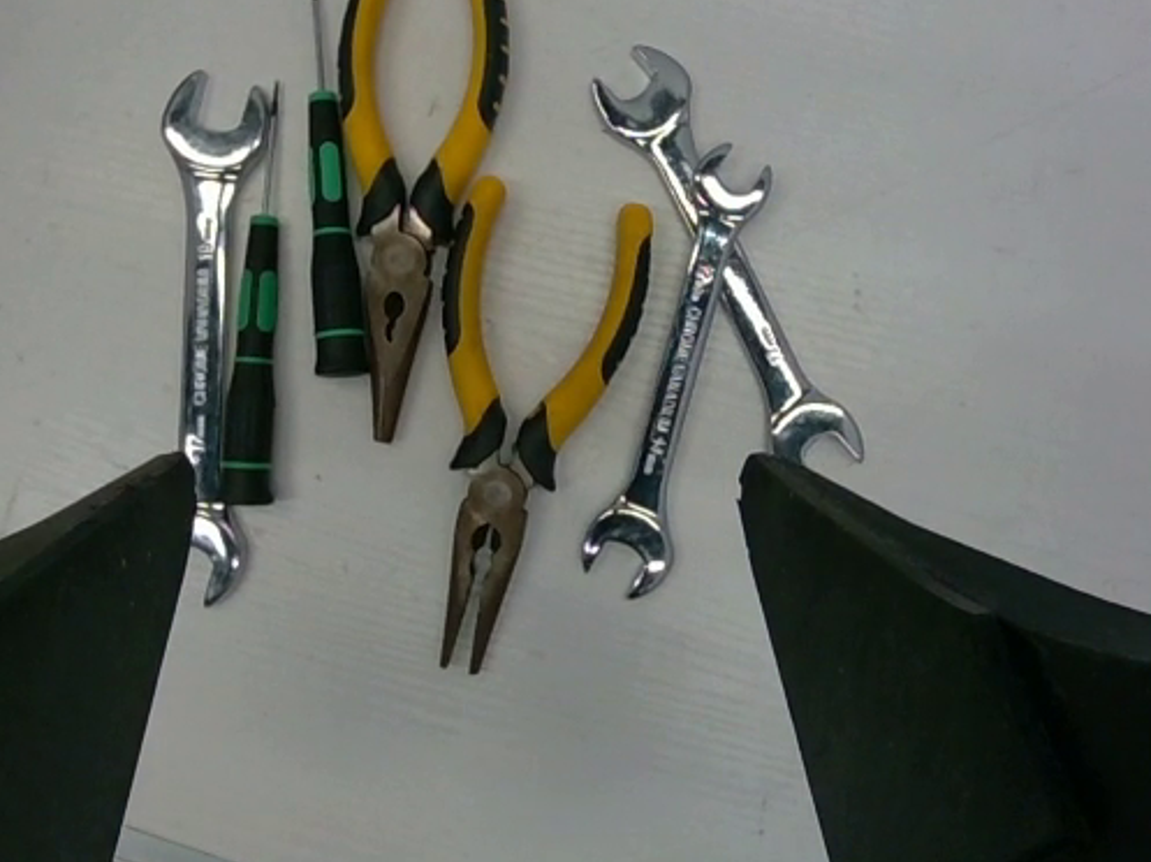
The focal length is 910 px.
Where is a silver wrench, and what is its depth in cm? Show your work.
Pixel: (635, 520)
Edge pixels: (629, 546), (735, 193)
Size in pixels = √((735 - 629)² + (546 - 193)²) = 369 px
True size ≈ 12.1 cm
Depth = focal length × true size / size in pixels = 910 × 12.1 / 369 = 29.8 cm
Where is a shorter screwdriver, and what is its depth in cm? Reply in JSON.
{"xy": [248, 397], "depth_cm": 30.4}
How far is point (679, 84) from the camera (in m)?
0.307
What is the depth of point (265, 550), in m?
0.312
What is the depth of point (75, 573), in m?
0.106
